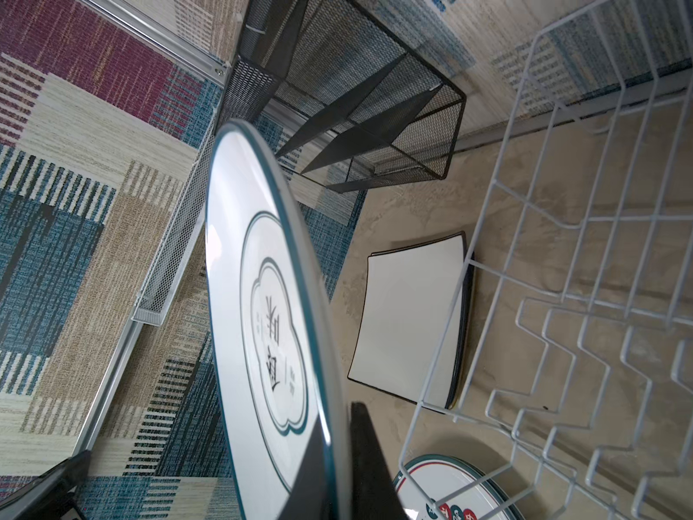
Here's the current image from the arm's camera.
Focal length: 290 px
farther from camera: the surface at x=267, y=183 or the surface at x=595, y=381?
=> Probably the surface at x=595, y=381.
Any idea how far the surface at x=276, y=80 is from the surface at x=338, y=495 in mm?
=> Around 337 mm, point to point.
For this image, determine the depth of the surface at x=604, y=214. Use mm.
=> Depth: 311 mm.
